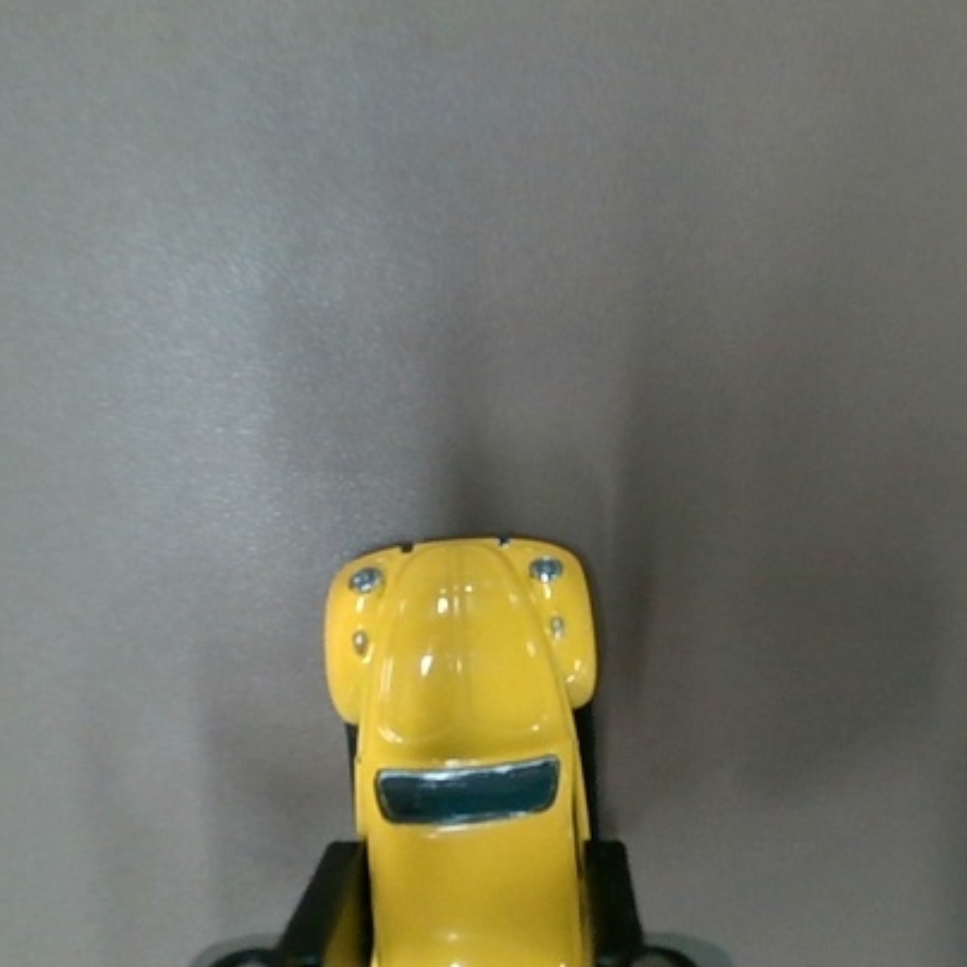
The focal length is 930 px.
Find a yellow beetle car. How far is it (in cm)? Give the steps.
Pixel: (463, 664)
Endpoints: (357, 819), (587, 819)
Size in pixels = 587 - 357 = 230 px
Actual size ≈ 3.8 cm
Distance from the camera = focal length × actual size / size in pixels = 930 × 3.8 / 230 = 15.4 cm
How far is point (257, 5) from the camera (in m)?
0.16
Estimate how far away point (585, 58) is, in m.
0.16
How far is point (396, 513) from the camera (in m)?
0.17
